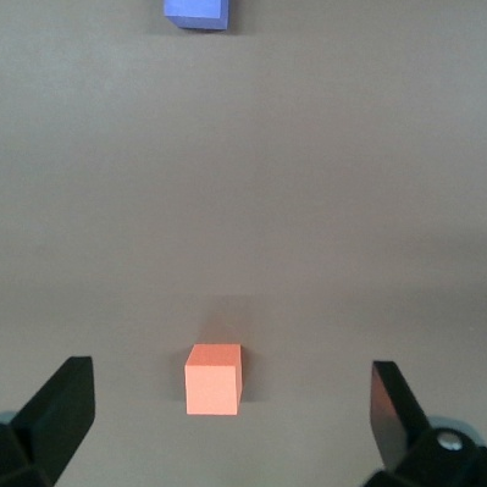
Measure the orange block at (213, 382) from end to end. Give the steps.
Actual size ≈ 8.0 cm
Opposite edges: (213, 344), (213, 414)
Apparent size = 414 - 344 = 70 px
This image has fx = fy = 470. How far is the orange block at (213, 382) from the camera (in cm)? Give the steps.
Distance from the camera = focal length · actual size / apparent size = 470 · 8.0 / 70 = 53.7 cm
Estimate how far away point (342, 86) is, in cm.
54.7
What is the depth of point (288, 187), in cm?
56.7
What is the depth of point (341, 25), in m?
0.537
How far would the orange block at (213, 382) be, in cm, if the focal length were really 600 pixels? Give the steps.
Distance from the camera = focal length · actual size / apparent size = 600 · 8.0 / 70 = 68.6 cm
